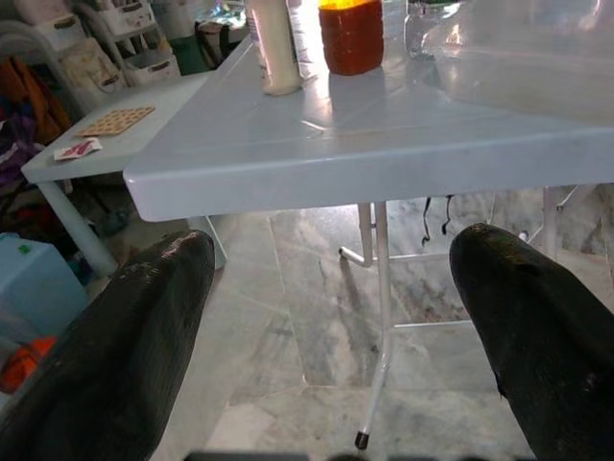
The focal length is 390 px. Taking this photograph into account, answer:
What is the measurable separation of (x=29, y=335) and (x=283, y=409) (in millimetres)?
774

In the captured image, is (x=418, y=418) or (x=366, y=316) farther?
(x=366, y=316)

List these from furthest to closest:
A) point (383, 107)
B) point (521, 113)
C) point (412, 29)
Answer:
point (412, 29) → point (383, 107) → point (521, 113)

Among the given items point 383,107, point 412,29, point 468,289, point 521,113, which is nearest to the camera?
point 468,289

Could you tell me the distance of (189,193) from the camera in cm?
31.5

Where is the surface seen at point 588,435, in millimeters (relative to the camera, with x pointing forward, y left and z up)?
(59, -42, -31)

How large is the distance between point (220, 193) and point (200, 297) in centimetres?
23.1

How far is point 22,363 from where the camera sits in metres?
0.932

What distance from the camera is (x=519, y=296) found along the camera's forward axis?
73mm

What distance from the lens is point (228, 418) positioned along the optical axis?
93.6 cm

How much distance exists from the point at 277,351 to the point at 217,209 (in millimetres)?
808

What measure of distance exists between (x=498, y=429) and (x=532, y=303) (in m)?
0.931

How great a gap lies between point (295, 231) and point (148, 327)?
4.443 ft

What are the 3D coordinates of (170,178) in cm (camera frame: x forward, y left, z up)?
(31.1, 11.2, 4.2)

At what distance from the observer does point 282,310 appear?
3.785 ft

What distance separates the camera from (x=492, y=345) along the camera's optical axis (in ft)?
0.270

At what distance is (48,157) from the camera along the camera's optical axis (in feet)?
3.911

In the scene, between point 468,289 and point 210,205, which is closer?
point 468,289

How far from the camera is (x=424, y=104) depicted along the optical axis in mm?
330

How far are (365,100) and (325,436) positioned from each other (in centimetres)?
77.0

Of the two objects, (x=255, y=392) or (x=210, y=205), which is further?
(x=255, y=392)

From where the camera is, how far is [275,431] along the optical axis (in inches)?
35.18

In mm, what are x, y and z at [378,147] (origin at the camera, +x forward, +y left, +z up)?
(285, -50, 61)
